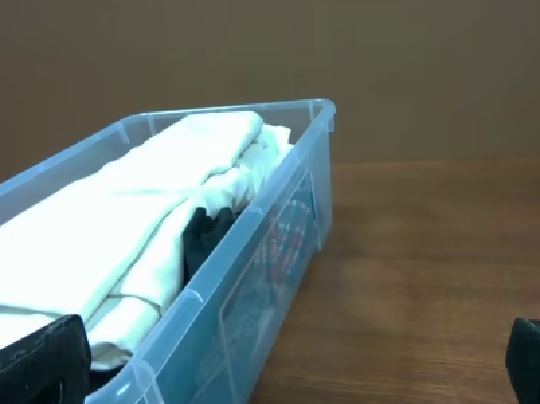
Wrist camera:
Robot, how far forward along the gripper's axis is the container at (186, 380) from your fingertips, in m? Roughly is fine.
It's 0.07 metres.

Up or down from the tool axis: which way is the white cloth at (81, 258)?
Shift down.

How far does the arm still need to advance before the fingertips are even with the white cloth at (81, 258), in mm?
I'd say 148 millimetres.

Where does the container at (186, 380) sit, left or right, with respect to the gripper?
left

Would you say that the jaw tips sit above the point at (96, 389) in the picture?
Yes.

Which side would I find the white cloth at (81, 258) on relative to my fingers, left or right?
The answer is left.

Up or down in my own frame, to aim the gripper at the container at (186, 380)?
The gripper should go down.

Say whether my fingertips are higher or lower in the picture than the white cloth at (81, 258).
The fingertips are lower in the picture.

